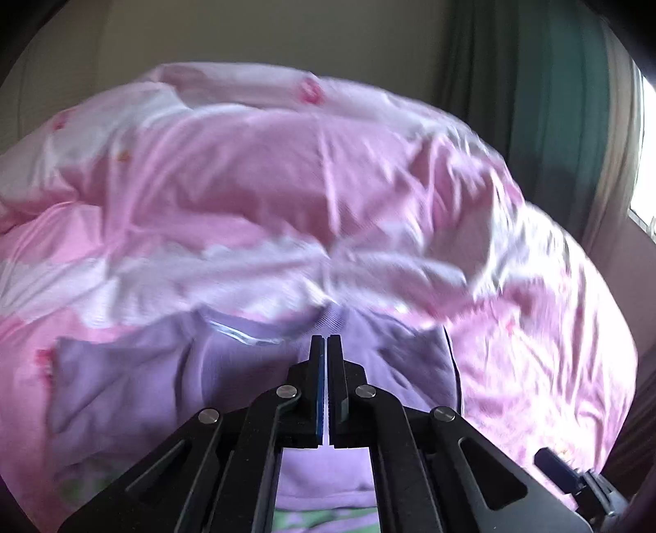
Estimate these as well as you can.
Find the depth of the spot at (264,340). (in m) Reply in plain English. The camera is 0.224 m from the spot at (264,340).
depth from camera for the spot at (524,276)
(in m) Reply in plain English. The spot at (524,276) sits about 0.301 m away.
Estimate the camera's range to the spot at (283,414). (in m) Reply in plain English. About 0.069 m from the camera.
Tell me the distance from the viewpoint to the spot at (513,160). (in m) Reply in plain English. Roughly 1.103 m from the viewpoint.
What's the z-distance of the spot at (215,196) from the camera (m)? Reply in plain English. Looks like 0.318 m.
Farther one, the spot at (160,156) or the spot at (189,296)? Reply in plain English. The spot at (160,156) is further away.
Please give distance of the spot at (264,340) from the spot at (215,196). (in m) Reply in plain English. Somewhere around 0.219 m.
